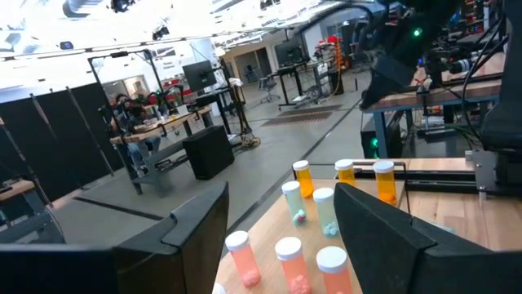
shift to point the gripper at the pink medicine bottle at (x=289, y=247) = Right 1 inch, down 5 inches
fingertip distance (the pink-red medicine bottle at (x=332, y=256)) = 6 inches
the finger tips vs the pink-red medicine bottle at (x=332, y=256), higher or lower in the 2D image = Higher
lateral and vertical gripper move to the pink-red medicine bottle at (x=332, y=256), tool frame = Right 2 inches, down 5 inches
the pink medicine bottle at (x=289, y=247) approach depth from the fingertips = 4 inches
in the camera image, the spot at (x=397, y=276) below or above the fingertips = Below
